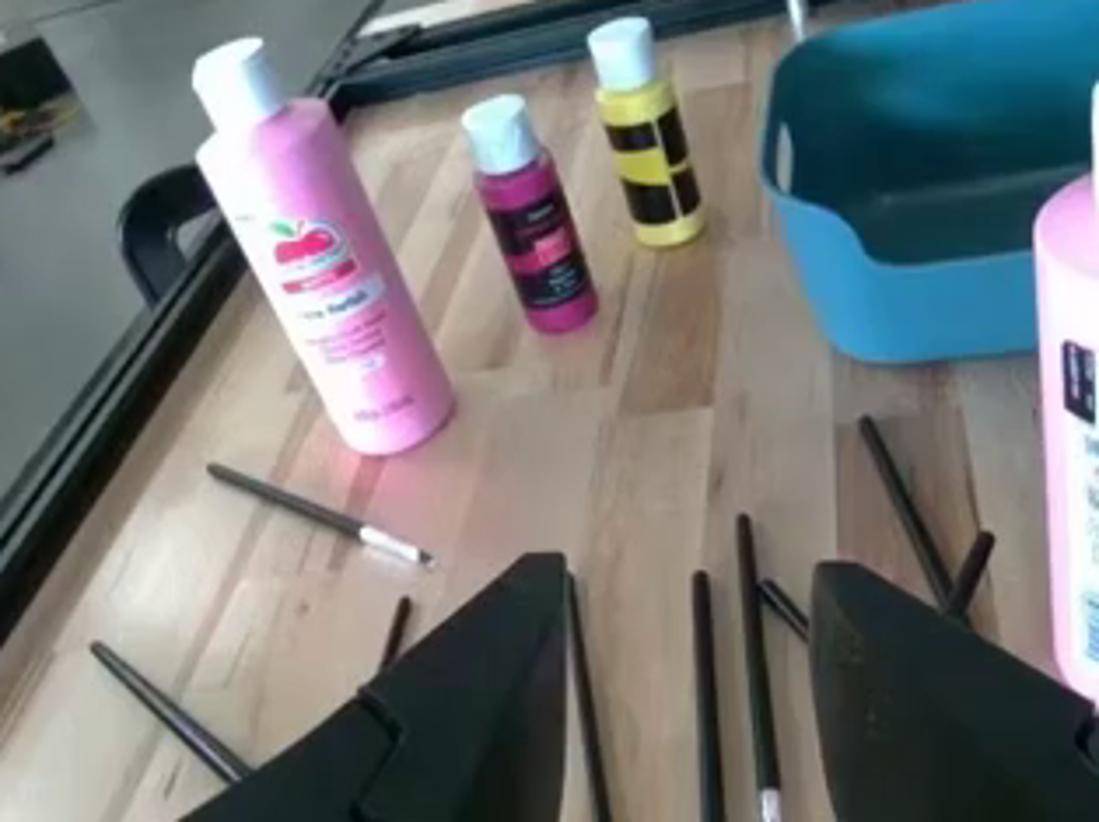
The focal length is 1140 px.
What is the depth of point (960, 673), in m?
0.079
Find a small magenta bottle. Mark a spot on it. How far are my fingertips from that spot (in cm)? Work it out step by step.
Where the fingertips would meet: pixel (697, 631), depth ≈ 11.0 cm
Small magenta bottle: pixel (519, 183), depth ≈ 45.2 cm
Forward = object depth - fingertip depth = 45.2 - 11.0 = 34.2 cm
Right of the fingertips ≈ -3.9 cm
Down from the fingertips ≈ -11.8 cm
Straight-line distance = √(forward² + right² + down²) = √(34.2² + (-3.9)² + (-11.8)²) = 36.4 cm
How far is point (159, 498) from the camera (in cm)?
48.3
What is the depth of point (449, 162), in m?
0.668
